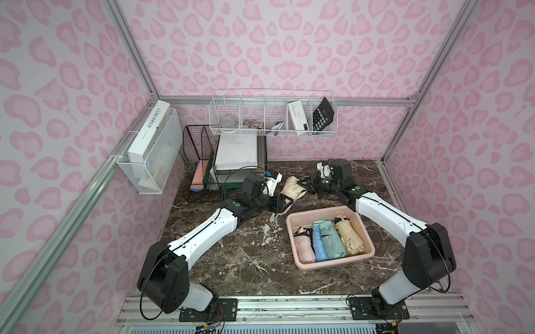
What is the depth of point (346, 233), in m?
0.821
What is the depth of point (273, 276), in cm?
82.6
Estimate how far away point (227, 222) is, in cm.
54.5
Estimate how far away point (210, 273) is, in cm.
83.7
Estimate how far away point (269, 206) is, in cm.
71.2
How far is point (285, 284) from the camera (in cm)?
80.6
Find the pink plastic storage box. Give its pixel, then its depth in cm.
(325, 236), 82.4 cm
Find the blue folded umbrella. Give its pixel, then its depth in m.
(321, 255), 0.793 m
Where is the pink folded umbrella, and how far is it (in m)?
(306, 250), 0.816 m
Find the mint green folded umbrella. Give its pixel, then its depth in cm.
(334, 247), 76.8 cm
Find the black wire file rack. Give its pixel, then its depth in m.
(206, 175), 1.076 m
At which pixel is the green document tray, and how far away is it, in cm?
(228, 179), 69.6 cm
